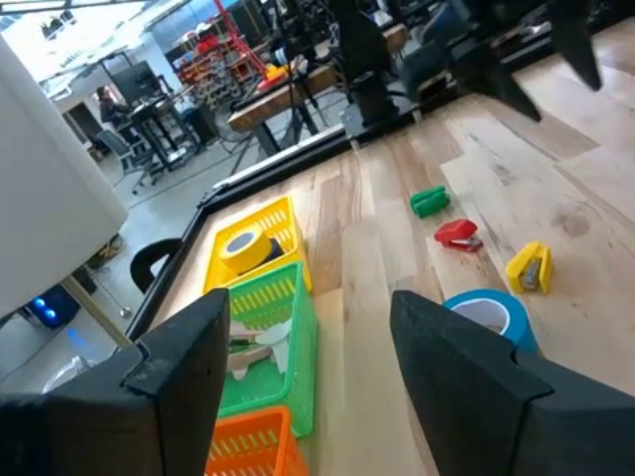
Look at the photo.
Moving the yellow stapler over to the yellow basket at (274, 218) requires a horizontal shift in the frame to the left.
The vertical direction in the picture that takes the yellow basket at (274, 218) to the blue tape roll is down.
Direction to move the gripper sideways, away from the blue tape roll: left.
